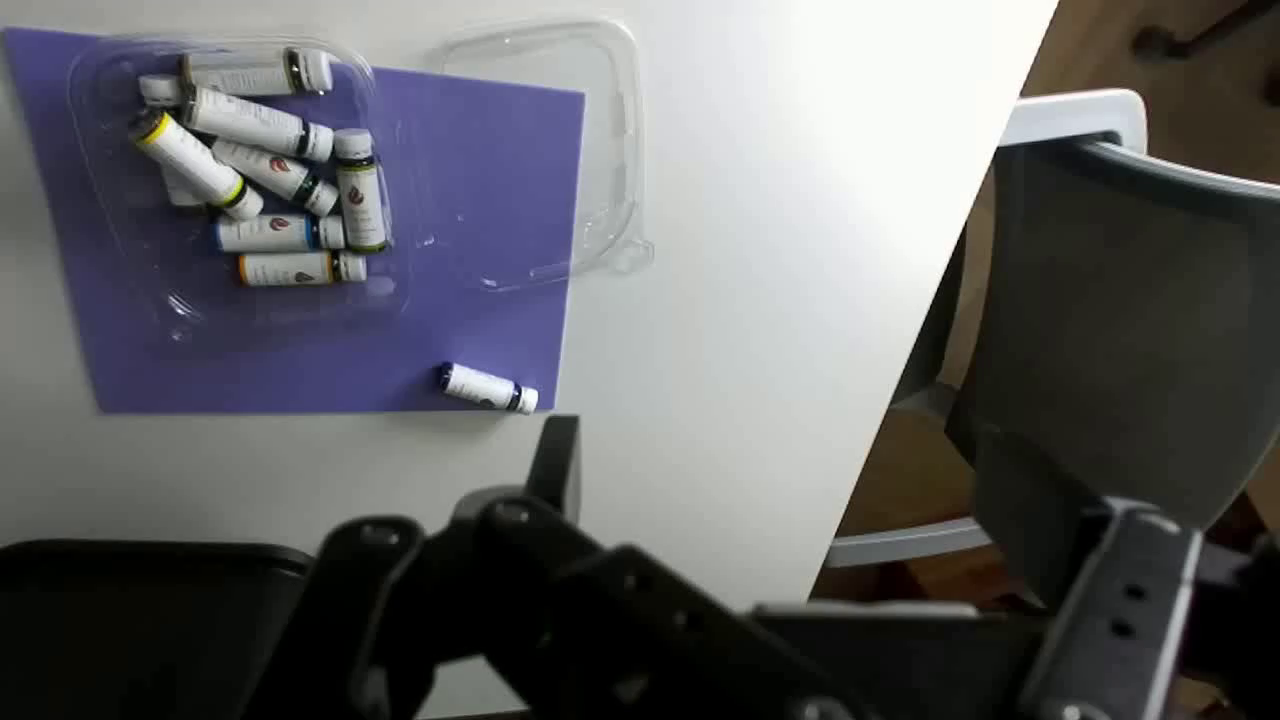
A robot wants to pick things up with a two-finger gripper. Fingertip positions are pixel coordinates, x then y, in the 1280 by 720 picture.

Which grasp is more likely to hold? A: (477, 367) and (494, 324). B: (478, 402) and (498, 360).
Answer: B

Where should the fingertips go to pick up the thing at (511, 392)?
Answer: [[436, 359], [542, 390]]

